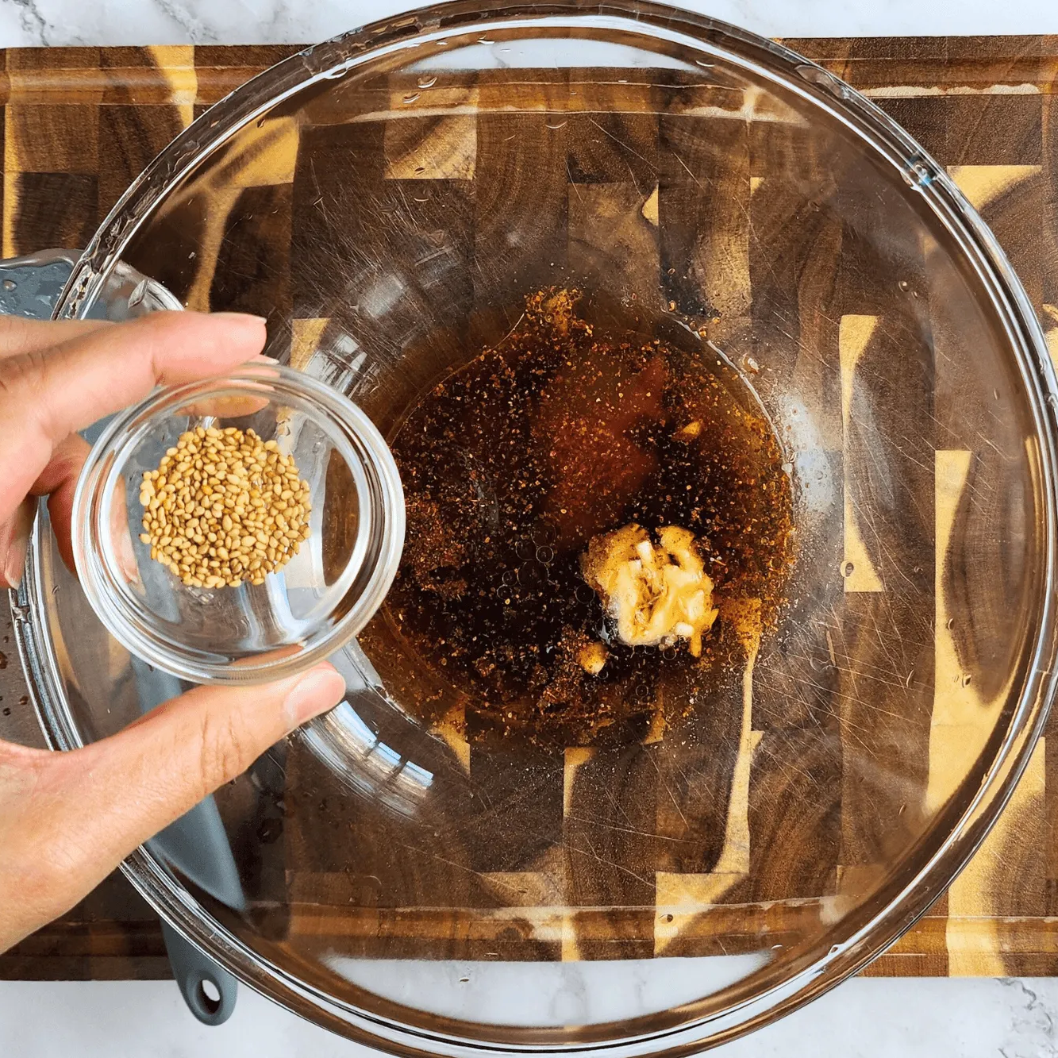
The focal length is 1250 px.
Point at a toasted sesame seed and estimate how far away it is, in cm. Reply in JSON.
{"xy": [224, 509], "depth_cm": 29.1}
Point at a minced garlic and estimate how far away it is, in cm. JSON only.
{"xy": [651, 586], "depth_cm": 33.4}
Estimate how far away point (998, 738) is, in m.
0.315
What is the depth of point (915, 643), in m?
0.329
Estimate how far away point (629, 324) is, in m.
0.348
